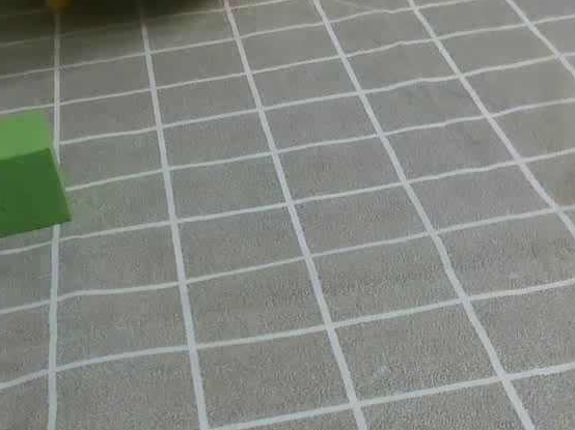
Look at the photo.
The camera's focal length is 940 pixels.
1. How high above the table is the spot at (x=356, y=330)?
Roughly 0.0 centimeters.
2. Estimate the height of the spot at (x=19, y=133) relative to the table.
Roughly 3.5 centimeters.
